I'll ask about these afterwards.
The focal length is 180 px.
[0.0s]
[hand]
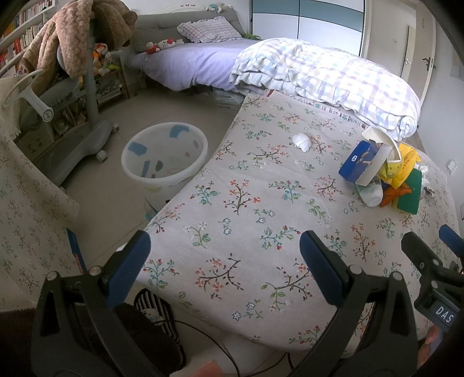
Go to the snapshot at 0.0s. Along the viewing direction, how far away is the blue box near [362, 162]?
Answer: 9.4 inches.
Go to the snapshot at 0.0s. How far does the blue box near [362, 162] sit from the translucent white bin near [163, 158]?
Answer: 18.3 inches.
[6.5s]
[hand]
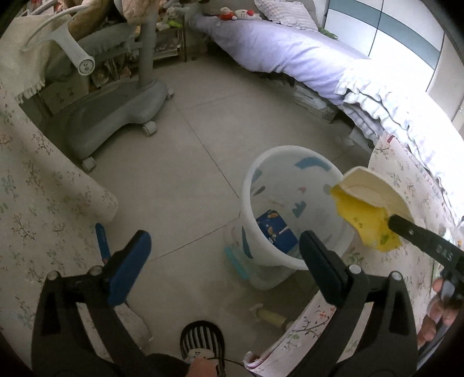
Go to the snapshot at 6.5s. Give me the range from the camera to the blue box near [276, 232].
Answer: 12.0 inches.
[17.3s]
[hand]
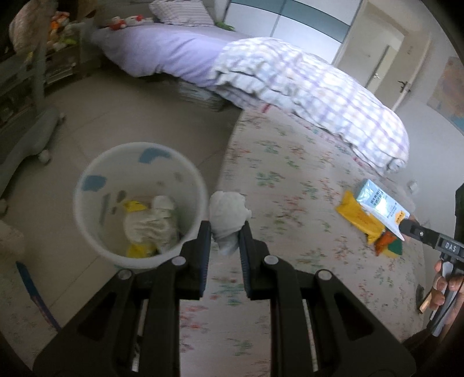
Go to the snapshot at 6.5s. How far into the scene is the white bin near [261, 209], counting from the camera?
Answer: 14.3 inches.
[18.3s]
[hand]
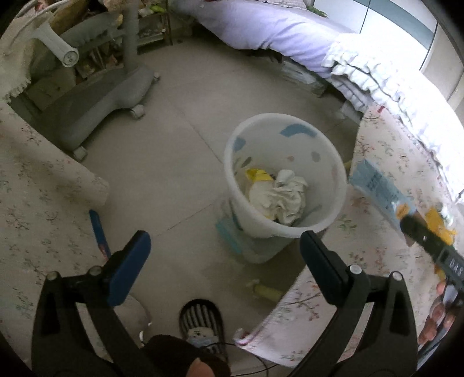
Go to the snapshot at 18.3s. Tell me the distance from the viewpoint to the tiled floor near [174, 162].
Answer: 23.0 inches.
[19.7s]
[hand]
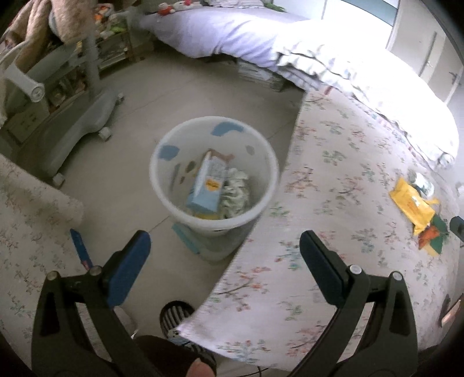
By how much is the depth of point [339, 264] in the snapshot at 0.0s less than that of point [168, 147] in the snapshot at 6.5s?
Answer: 24.1 inches.
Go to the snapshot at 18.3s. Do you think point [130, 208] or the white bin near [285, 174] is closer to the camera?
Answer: The white bin near [285, 174].
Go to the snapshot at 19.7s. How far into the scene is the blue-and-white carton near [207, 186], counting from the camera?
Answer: 12.3 inches.
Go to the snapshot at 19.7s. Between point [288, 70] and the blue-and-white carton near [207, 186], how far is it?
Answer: 19.2 inches.
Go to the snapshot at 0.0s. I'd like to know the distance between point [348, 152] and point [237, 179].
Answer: 10.4 inches.
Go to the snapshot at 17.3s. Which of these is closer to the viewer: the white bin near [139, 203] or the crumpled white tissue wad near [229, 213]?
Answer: The crumpled white tissue wad.
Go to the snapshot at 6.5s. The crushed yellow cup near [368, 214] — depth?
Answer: 6.0 inches.
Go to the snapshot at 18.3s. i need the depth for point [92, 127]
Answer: 22.6 inches.
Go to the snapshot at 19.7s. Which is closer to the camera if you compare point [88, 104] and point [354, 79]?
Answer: Point [354, 79].
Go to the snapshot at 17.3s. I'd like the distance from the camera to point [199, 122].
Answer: 33.6 inches.
